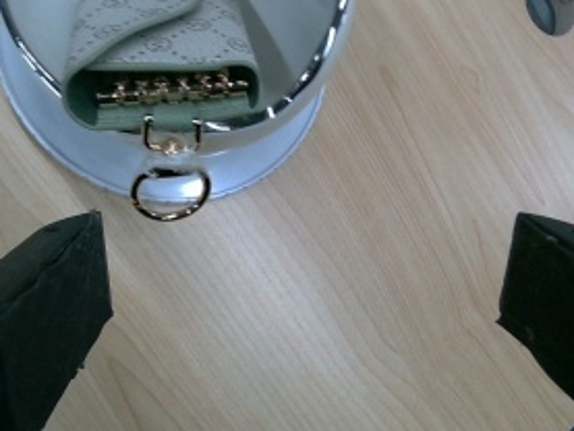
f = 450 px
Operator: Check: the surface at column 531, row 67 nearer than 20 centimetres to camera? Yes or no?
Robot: No.
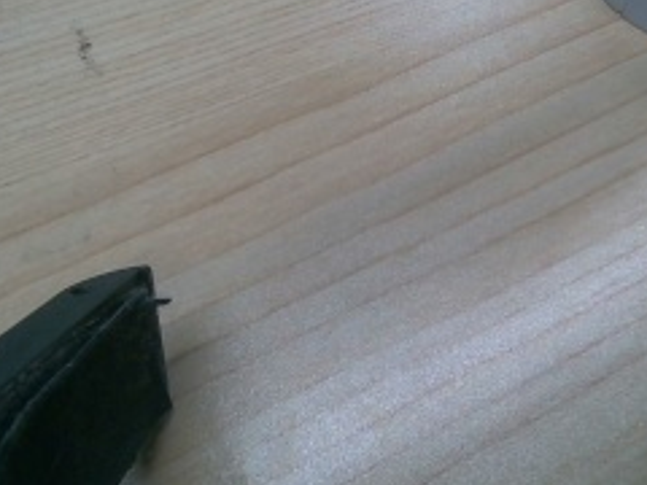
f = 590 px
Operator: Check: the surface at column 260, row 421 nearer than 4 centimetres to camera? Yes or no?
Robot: No.
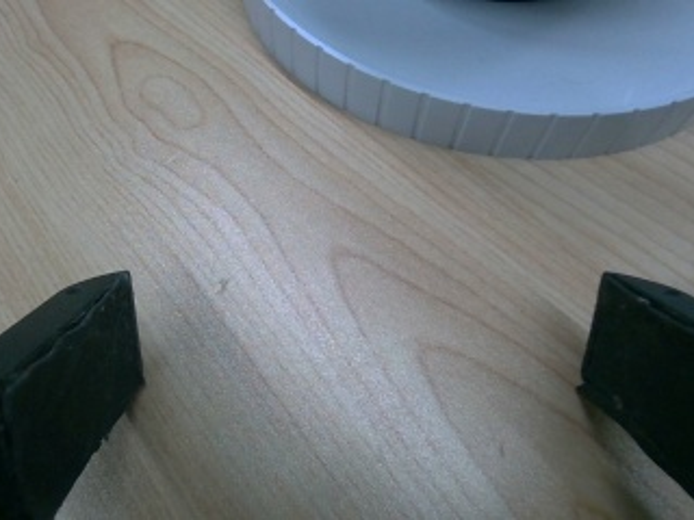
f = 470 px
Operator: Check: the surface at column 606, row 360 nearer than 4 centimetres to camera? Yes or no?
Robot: No.
